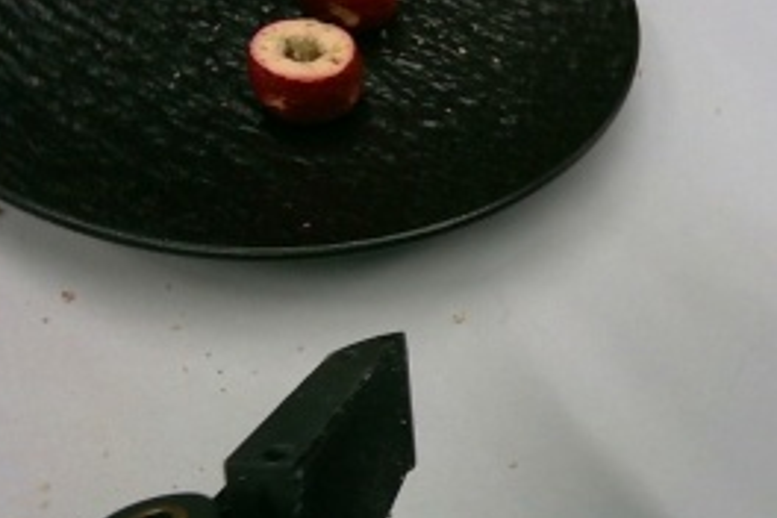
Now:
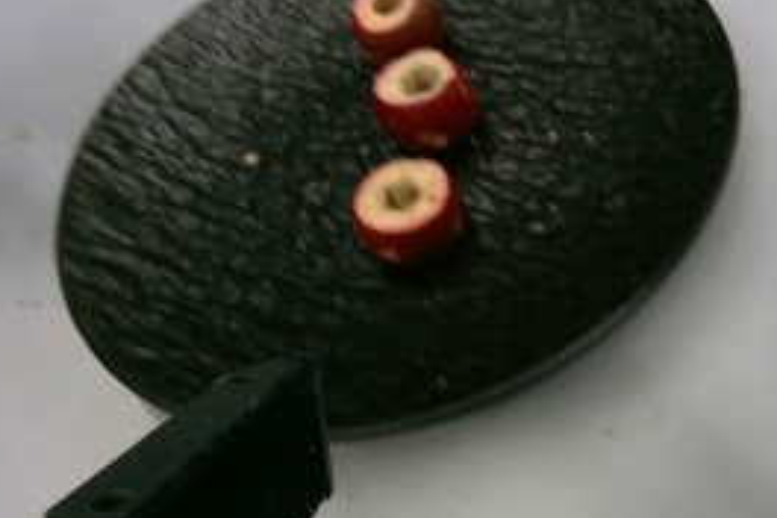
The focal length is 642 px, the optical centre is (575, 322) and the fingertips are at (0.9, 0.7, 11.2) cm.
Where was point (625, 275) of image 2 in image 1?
[505, 177]
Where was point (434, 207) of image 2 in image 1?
[334, 67]
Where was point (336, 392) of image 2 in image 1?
[191, 213]
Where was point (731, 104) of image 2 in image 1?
[628, 65]
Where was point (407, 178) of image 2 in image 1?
[312, 36]
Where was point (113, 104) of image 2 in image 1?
out of view
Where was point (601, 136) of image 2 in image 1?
[507, 64]
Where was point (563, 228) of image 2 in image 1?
[454, 130]
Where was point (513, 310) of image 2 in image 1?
[391, 184]
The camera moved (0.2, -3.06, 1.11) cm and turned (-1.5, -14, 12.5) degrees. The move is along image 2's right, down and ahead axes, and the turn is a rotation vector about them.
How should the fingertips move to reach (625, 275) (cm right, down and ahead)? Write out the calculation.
Match in image 1: (505, 177)
Lens distortion: small
With the camera's turn undone = (505, 177) rotated by (1.5, 14, -12.5) degrees = (630, 161)
Parallax in y = 161 - 275 = -114 px
Pixels from centre = 161 - 322 = -161 px
Depth = (focal length * move down - pixels from centre * move ahead) / parallax = (642 * (-3.06) - (-161) * 1.11) / (-114) = (-1964.52 - (-178.71)) / (-114) = -1785.81 / (-114) = 15.7 cm
Right of the camera = (x - centre x) * depth / focal length = (625 - 575) * 15.7 / 642 = 1.2 cm
Down from the camera = (y - centre y) * depth / focal length = (275 - 322) * 15.7 / 642 = -1.1 cm
Offset = (right, down, depth) - fingertips = (1.2, -1.1, 15.7) - (0.9, 0.7, 11.2) = (0.3, -1.8, 4.5) cm
Is that point where the fingertips would close? no
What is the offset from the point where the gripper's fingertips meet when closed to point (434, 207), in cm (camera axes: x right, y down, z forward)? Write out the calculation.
Match in image 1: (334, 67)
Lens distortion: small
With the camera's turn undone = (334, 67) rotated by (1.5, 14, -12.5) degrees = (451, 104)
Parallax in y = 104 - 207 = -103 px
Pixels from centre = 104 - 322 = -218 px
Depth = (focal length * move down - pixels from centre * move ahead) / parallax = (642 * (-3.06) - (-218) * 1.11) / (-103) = (-1964.52 - (-241.98)) / (-103) = -1722.54 / (-103) = 16.7 cm
Right of the camera = (x - centre x) * depth / focal length = (434 - 575) * 16.7 / 642 = -3.7 cm
Down from the camera = (y - centre y) * depth / focal length = (207 - 322) * 16.7 / 642 = -3.0 cm
Offset = (right, down, depth) - fingertips = (-3.7, -3.0, 16.7) - (0.9, 0.7, 11.2) = (-4.6, -3.7, 5.5) cm
Is that point where the fingertips would close? no
